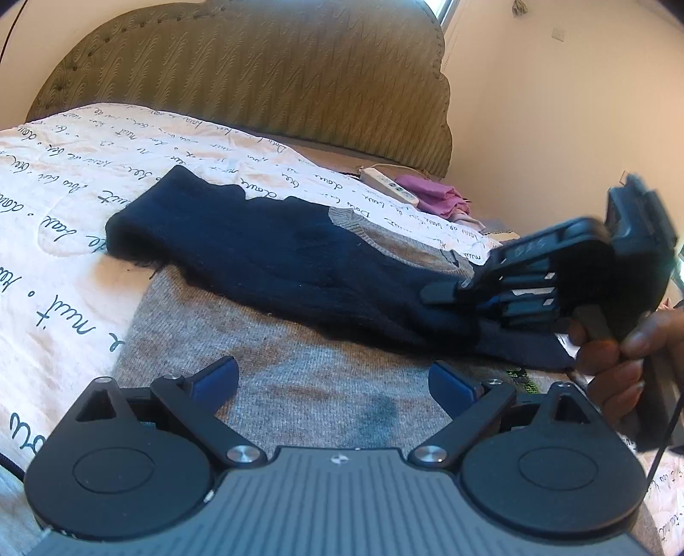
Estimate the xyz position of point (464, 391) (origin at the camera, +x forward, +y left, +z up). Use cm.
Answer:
(10.5, -4.6, -3.7)

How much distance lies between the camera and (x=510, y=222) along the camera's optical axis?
173.1 cm

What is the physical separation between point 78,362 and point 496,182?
2.103 metres

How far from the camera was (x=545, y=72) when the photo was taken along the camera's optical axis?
1.364 metres

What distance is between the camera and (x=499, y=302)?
0.674ft

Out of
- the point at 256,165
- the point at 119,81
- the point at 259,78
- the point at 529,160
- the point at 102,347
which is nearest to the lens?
the point at 102,347

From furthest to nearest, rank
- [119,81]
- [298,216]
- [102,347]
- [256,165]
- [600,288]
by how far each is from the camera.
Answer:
1. [119,81]
2. [256,165]
3. [298,216]
4. [600,288]
5. [102,347]

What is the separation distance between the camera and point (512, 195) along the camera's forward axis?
169.3cm

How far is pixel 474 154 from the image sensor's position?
5.911 ft

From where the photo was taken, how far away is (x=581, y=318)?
0.177 metres

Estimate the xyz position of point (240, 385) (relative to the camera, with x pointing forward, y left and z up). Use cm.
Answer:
(13.7, 4.4, -4.4)

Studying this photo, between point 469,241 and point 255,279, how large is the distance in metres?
0.436

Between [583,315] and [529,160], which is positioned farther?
[529,160]

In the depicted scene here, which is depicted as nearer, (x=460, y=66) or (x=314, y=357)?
(x=314, y=357)

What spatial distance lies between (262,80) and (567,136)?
1769 mm

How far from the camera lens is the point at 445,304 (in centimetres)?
21.3

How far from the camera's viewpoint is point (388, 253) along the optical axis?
319mm

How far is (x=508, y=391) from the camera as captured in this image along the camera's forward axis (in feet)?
0.282

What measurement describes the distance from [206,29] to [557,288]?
2.883 ft

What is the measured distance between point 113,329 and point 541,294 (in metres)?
0.262

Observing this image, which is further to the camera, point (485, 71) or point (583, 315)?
point (485, 71)

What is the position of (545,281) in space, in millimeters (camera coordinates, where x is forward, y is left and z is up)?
(165, -126, 5)

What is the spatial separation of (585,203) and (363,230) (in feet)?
6.047
